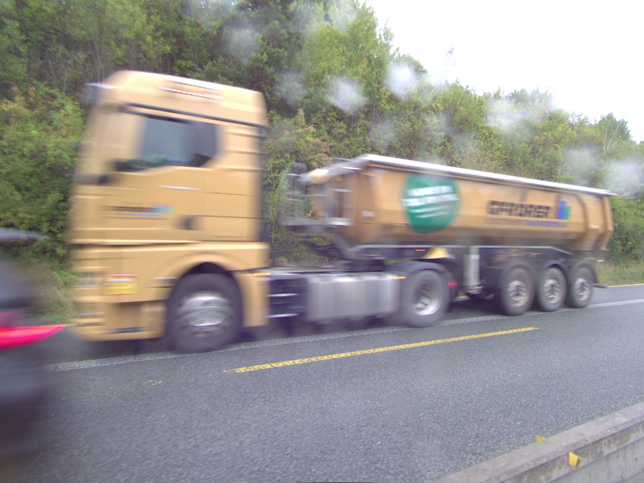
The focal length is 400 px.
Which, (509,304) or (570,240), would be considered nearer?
(509,304)

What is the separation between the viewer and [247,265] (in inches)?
217

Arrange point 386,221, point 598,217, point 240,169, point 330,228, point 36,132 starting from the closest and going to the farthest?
1. point 240,169
2. point 330,228
3. point 386,221
4. point 598,217
5. point 36,132

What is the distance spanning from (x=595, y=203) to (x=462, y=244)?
4.54 meters

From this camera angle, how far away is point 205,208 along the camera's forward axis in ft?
18.3

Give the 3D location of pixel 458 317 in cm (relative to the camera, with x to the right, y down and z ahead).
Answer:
(275, 147, 782)

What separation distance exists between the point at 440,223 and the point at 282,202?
3.73 metres

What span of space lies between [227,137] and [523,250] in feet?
23.1

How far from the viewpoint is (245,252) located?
5522 mm

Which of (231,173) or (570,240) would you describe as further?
(570,240)

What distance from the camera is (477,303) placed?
7878 mm

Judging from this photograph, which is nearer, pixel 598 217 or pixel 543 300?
pixel 543 300

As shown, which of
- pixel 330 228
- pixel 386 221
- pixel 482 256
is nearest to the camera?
pixel 330 228

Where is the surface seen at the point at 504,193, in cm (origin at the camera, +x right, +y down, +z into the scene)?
(390, -98, 827)

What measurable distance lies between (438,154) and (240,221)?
12.9ft

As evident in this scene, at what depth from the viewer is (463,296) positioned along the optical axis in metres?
8.06

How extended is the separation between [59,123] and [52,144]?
1.82ft

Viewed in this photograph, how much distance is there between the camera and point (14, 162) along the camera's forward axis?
10209mm

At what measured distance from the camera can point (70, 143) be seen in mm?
10274

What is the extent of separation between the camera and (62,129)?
12.1 meters

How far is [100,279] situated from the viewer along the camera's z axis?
2.15 metres

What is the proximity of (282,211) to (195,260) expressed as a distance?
11.5 feet

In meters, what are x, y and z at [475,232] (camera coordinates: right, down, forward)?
(3.27, -0.18, 8.27)
